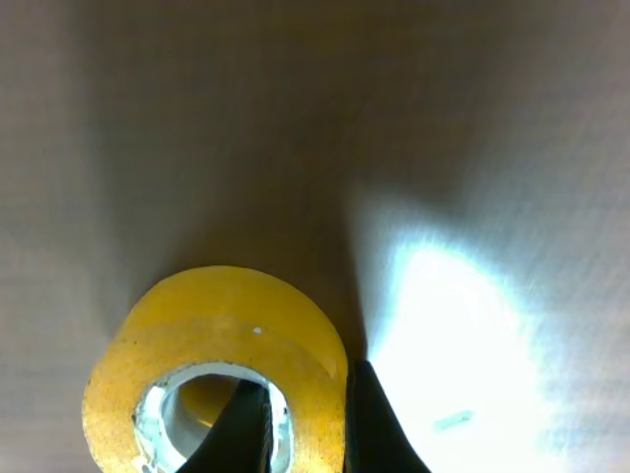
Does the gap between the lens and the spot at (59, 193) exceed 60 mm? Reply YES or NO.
YES
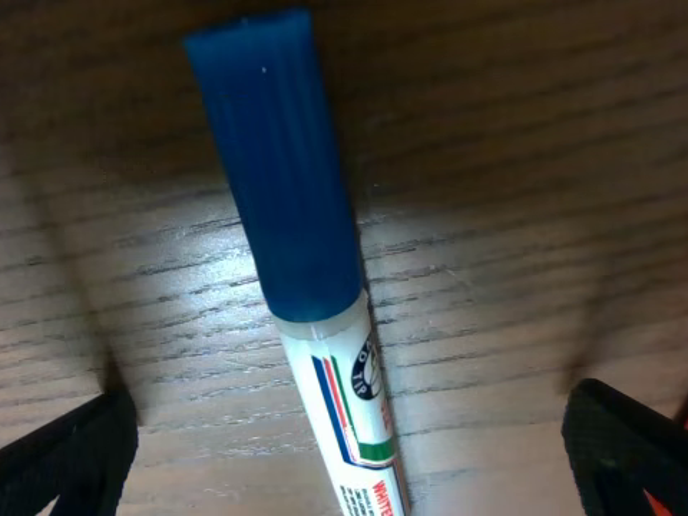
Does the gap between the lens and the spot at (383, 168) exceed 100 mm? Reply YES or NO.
NO
